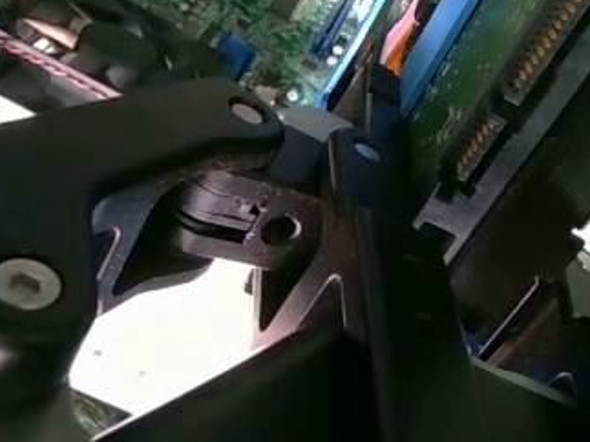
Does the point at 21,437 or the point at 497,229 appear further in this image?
the point at 497,229

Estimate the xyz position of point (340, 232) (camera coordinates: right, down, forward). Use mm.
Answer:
(7, 2, 102)

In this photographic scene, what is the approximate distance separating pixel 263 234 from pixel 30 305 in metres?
0.05

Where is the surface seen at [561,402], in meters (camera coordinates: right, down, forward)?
(0.035, 0.024, 0.093)

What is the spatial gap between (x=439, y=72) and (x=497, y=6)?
2.0 cm

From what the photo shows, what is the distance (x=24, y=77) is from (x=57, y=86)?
1.7 cm

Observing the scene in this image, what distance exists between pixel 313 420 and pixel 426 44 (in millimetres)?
96

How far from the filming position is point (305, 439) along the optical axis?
0.07 metres

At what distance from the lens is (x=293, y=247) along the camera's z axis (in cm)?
11.7

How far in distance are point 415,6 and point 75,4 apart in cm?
24.8

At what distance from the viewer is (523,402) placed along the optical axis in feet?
0.29

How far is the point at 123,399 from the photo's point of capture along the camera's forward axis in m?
0.65

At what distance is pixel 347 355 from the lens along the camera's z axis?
0.281 ft

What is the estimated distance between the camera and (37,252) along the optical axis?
0.07 m

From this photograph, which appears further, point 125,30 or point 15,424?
point 125,30

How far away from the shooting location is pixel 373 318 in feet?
0.27

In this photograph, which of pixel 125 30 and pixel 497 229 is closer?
pixel 497 229

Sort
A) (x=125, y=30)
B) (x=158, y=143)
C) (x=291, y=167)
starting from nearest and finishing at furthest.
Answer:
(x=158, y=143) → (x=291, y=167) → (x=125, y=30)

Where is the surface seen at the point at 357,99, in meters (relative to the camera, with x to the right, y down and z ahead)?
(0.014, -0.026, 0.155)

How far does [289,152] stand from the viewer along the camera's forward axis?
0.12 metres

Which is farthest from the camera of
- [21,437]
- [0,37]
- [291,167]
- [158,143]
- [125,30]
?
[125,30]

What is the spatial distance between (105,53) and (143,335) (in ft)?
1.05

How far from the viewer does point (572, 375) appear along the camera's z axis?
102mm
